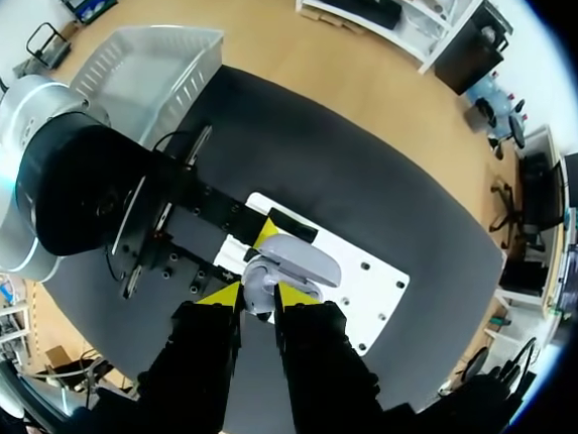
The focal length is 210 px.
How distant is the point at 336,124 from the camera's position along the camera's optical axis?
324 millimetres

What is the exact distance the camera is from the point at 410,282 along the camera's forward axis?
320 mm

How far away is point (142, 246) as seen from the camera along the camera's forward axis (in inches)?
4.22

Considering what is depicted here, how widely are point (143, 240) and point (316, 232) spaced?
0.201 metres

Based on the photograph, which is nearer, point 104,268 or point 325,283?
point 325,283

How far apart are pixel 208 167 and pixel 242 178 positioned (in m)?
0.057

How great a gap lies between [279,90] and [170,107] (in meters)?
0.182

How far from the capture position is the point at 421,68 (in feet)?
3.824

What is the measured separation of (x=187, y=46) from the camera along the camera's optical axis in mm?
274

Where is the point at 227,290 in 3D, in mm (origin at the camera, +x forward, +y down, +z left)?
(99, 37, 30)

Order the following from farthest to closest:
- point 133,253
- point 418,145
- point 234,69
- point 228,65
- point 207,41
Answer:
point 418,145 > point 228,65 > point 234,69 > point 207,41 > point 133,253

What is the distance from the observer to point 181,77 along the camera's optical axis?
22.2cm

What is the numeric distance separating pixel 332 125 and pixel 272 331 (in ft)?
1.114

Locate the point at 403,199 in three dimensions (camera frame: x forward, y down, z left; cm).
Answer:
(32.7, -2.8, -19.7)

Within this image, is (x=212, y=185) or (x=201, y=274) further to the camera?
(x=212, y=185)

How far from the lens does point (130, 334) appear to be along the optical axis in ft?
0.870

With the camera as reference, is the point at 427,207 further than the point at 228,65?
No

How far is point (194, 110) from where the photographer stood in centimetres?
30.3

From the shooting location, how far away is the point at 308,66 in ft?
3.681

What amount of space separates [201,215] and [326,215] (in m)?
0.221

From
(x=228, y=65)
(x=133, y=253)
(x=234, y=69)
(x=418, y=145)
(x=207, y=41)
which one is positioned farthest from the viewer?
(x=418, y=145)

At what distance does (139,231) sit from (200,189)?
4.7 centimetres

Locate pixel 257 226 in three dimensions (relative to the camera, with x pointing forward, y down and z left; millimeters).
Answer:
(123, 6, 18)
